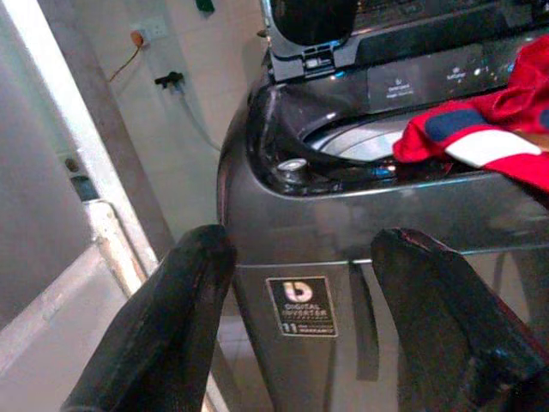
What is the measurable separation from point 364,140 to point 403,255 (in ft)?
1.705

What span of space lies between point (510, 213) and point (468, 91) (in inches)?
16.76

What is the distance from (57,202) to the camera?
0.192 metres

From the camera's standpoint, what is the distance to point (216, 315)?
87mm

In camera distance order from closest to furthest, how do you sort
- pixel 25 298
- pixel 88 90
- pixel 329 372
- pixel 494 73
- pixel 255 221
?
pixel 25 298, pixel 88 90, pixel 255 221, pixel 329 372, pixel 494 73

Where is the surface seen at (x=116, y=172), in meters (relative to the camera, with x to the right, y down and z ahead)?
(-0.098, -0.020, 0.213)

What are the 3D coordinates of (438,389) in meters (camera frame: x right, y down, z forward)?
(0.031, 0.036, 0.068)

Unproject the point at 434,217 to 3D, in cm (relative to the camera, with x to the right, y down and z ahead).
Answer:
(9.6, 0.8, 21.5)

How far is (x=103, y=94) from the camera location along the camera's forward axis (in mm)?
212

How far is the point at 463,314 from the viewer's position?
0.205 ft

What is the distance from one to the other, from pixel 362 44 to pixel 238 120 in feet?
0.924

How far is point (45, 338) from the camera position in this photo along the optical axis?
16.9 centimetres

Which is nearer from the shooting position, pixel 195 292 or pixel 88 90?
pixel 195 292

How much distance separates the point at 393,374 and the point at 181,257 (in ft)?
0.842

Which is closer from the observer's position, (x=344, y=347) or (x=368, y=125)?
(x=344, y=347)

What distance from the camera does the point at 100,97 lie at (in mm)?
210

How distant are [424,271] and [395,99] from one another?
54.3cm

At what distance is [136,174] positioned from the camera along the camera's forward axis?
23.3cm

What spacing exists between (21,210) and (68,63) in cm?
8.2

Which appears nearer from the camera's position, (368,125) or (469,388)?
(469,388)

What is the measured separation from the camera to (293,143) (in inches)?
15.76

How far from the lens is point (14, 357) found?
15.4cm

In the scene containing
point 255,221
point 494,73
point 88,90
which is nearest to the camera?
point 88,90
